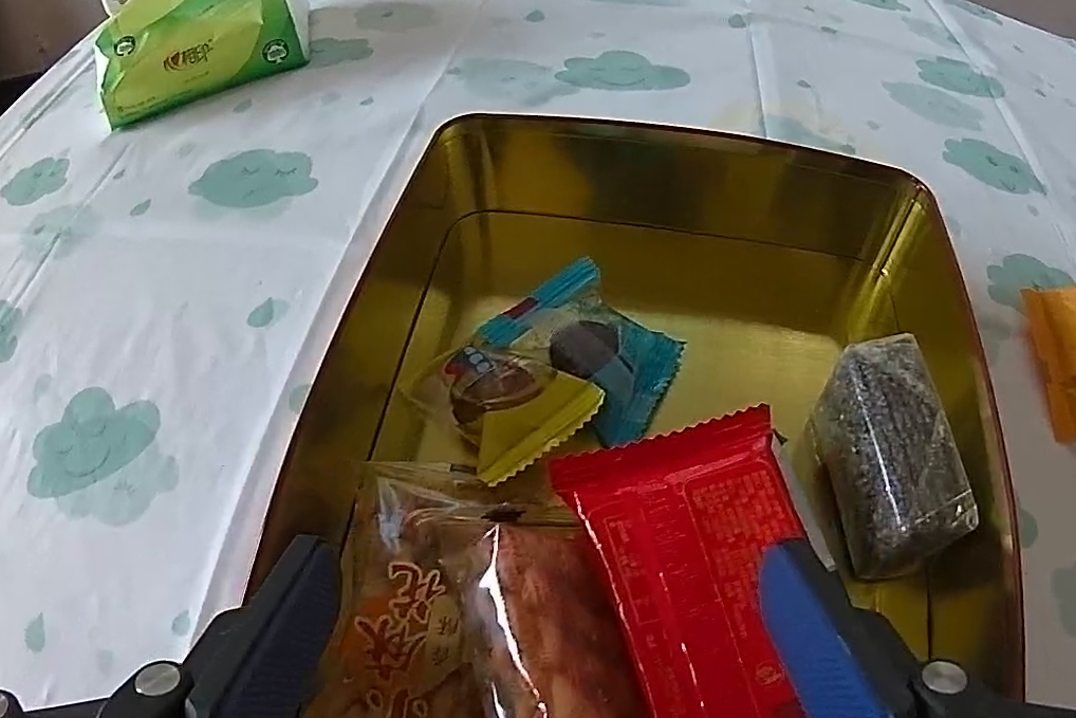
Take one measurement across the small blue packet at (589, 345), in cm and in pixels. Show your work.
Real size ≈ 5.1 cm
Endpoints: (529, 296), (658, 401)
Size in the image = √((658 − 529)² + (401 − 296)²) = 166 px
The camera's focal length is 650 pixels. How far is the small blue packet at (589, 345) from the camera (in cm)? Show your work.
Depth = focal length × real size / size in the image = 650 × 5.1 / 166 = 20.0 cm
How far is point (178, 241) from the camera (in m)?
0.257
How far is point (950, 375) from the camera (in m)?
0.169
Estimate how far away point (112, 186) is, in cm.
28.6
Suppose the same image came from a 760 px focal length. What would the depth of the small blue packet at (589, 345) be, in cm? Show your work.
Depth = focal length × real size / size in the image = 760 × 5.1 / 166 = 23.3 cm
